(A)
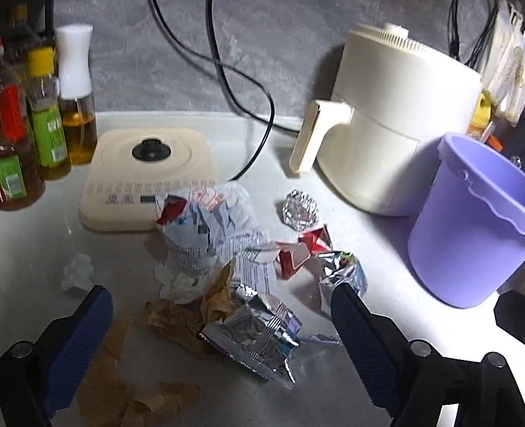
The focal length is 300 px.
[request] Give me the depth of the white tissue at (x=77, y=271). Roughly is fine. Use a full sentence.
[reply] Seen from the camera, the white tissue at (x=77, y=271) lies at a depth of 24 cm.
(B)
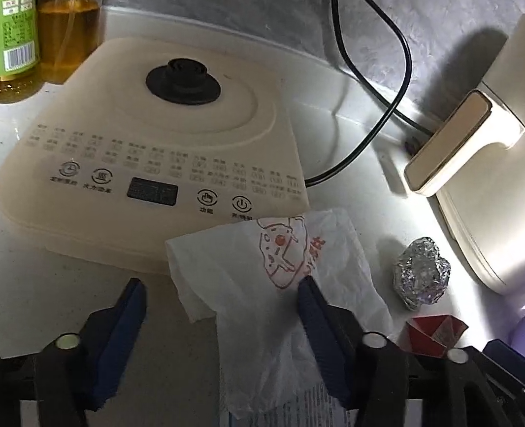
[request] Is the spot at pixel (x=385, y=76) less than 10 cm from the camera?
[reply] no
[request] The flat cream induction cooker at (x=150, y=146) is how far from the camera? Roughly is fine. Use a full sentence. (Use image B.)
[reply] The flat cream induction cooker at (x=150, y=146) has a depth from the camera of 16 cm.
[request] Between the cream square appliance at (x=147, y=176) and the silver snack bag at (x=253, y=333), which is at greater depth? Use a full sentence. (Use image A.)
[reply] Of the cream square appliance at (x=147, y=176) and the silver snack bag at (x=253, y=333), the camera is farther from the cream square appliance.
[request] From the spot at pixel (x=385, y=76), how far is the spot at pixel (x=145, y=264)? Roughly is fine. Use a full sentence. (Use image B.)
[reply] Taking depth into account, the spot at pixel (x=385, y=76) and the spot at pixel (x=145, y=264) are 33 cm apart.
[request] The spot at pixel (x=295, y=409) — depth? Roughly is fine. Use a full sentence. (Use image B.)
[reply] The picture puts the spot at pixel (x=295, y=409) at a depth of 10 cm.
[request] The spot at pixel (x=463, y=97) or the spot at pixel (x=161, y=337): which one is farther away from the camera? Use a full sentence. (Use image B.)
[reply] Between the spot at pixel (x=463, y=97) and the spot at pixel (x=161, y=337), the greater distance from the camera belongs to the spot at pixel (x=463, y=97).
